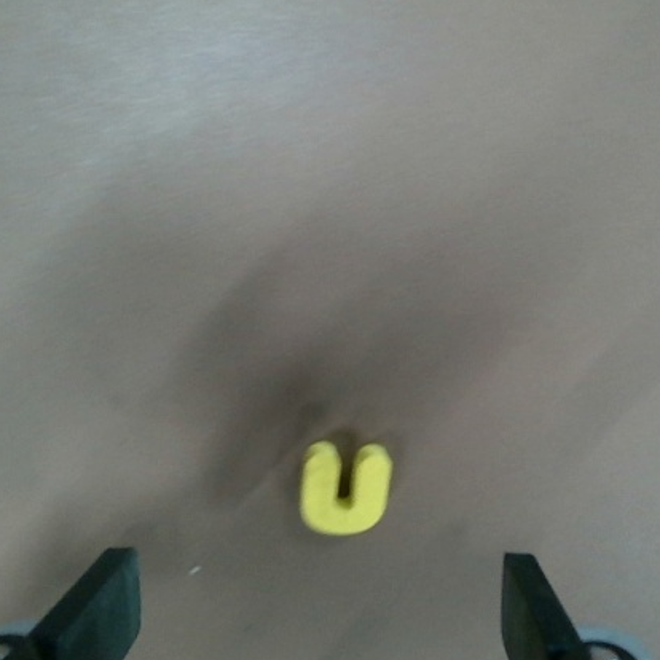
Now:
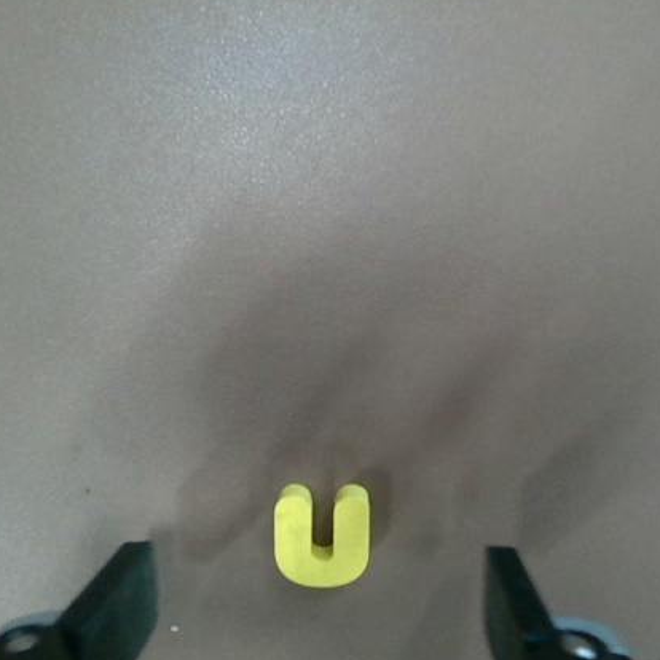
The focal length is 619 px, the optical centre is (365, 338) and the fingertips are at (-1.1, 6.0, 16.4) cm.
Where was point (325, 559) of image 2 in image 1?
[346, 509]
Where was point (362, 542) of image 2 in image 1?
[381, 496]
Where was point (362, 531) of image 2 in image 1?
[381, 487]
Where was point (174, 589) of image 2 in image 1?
[196, 534]
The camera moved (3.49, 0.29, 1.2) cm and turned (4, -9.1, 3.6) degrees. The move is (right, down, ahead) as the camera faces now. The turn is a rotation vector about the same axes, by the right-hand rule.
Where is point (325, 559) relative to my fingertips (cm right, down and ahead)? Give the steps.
In image 1: (346, 509)
Lens distortion: small
With the camera's turn undone = (346, 509) rotated by (-4, 9.1, -3.6) degrees = (458, 556)
Parallax in x = 458 − 325 = 133 px
Pixels from centre = 458 − 365 = 93 px
Depth = (focal length × move right − pixels from centre × move ahead) ÷ parallax = (619 × 3.49 − 93 × 1.2) ÷ 133 = (2160.31 − 111.6) ÷ 133 = 2048.71 ÷ 133 = 15.4 cm
Right of the camera = (x − centre x) × depth ÷ focal length = (325 − 365) × 15.4 ÷ 619 = -1.0 cm
Down from the camera = (y − centre y) × depth ÷ focal length = (559 − 338) × 15.4 ÷ 619 = 5.5 cm
Offset = (right, down, depth) − fingertips = (-1.0, 5.5, 15.4) − (-1.1, 6.0, 16.4) = (0.1, -0.5, -1.0) cm
Between the fingers? yes
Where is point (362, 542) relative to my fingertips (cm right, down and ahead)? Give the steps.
In image 1: (381, 496)
Lens distortion: small
With the camera's turn undone = (381, 496) rotated by (-4, 9.1, -3.6) degrees = (494, 542)
Parallax in x = 494 − 362 = 132 px
Pixels from centre = 494 − 365 = 129 px
Depth = (focal length × move right − pixels from centre × move ahead) ÷ parallax = (619 × 3.49 − 129 × 1.2) ÷ 132 = (2160.31 − 154.8) ÷ 132 = 2005.51 ÷ 132 = 15.2 cm
Right of the camera = (x − centre x) × depth ÷ focal length = (362 − 365) × 15.2 ÷ 619 = -0.1 cm
Down from the camera = (y − centre y) × depth ÷ focal length = (542 − 338) × 15.2 ÷ 619 = 5.0 cm
Offset = (right, down, depth) − fingertips = (-0.1, 5.0, 15.2) − (-1.1, 6.0, 16.4) = (1.0, -1.0, -1.2) cm
Between the fingers? maybe
